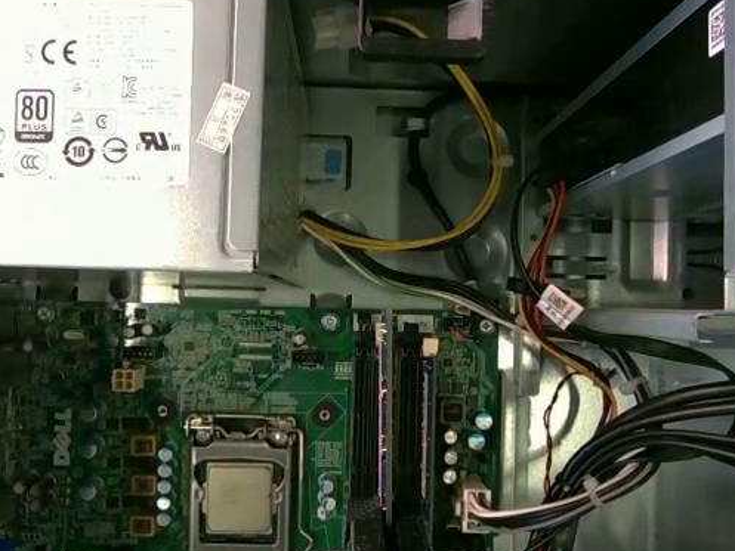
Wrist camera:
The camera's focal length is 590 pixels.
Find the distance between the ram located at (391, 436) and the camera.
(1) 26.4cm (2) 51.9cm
1
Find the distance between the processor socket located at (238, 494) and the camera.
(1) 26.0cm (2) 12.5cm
1
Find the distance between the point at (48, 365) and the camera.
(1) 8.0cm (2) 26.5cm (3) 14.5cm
2
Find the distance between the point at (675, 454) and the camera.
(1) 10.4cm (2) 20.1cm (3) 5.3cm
2
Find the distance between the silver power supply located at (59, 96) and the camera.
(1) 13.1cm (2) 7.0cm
1
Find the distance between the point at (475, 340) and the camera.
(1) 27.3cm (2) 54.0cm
1
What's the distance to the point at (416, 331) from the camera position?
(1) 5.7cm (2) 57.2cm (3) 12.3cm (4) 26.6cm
4
